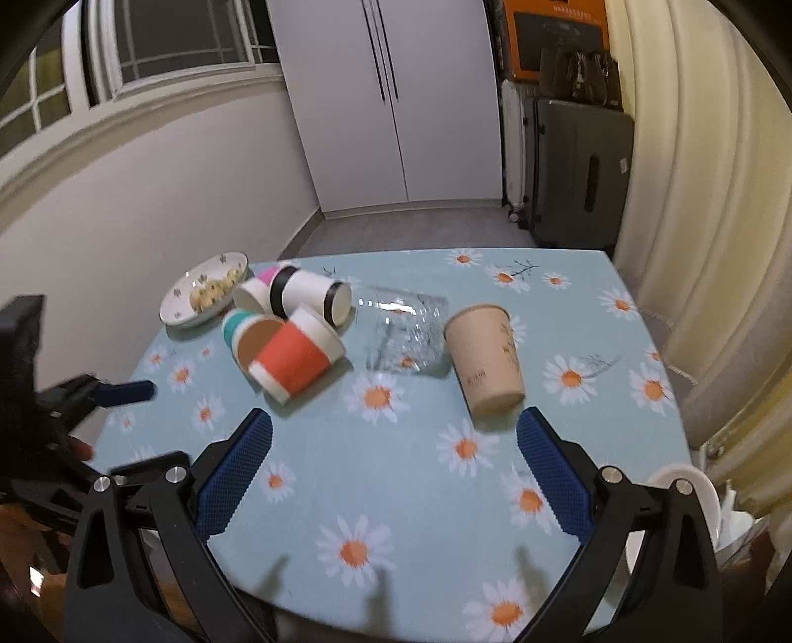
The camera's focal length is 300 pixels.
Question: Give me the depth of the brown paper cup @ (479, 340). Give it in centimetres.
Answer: 25.7

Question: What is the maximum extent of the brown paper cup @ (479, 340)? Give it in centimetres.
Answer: 9.9

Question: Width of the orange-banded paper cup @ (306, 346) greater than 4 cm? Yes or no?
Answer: yes

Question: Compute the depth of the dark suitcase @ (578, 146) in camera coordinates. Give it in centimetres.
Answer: 72.6

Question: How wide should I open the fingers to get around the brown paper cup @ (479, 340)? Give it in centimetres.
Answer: 5.7

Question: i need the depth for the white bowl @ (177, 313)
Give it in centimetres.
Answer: 47.8

